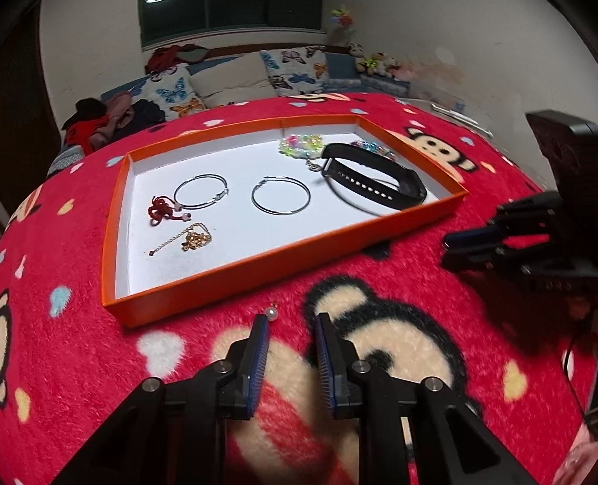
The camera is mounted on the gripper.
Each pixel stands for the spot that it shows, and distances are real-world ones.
Prompt: Distance between the spot at x=315, y=175 and the spot at x=245, y=99 please
Response: ~157.1 centimeters

Prompt: Distance between the spot at x=145, y=155 and the spot at x=312, y=241 please
Response: ~20.9 centimeters

Prompt: Distance between the spot at x=274, y=156 and the spot at x=427, y=90 please
Response: ~204.7 centimeters

Prompt: Which is closer: the spot at x=312, y=241, the spot at x=427, y=90?
Response: the spot at x=312, y=241

